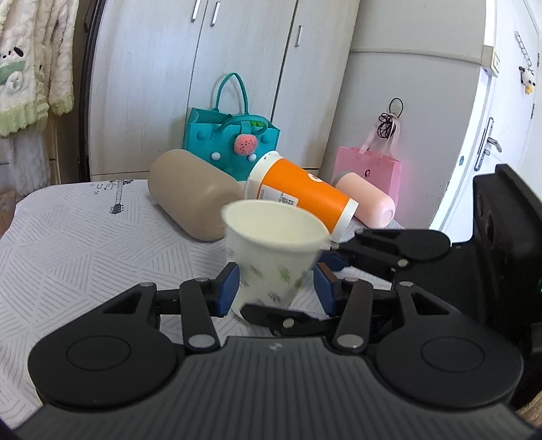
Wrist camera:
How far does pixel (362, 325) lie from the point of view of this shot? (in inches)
Around 2.6 inches
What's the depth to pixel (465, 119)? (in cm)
Around 60.8 centimeters
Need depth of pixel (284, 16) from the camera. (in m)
Around 0.775 meters
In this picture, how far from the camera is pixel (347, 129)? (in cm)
Around 111.9 centimeters
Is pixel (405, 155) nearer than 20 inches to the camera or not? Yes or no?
No
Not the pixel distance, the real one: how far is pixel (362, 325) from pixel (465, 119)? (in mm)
Around 869 millimeters
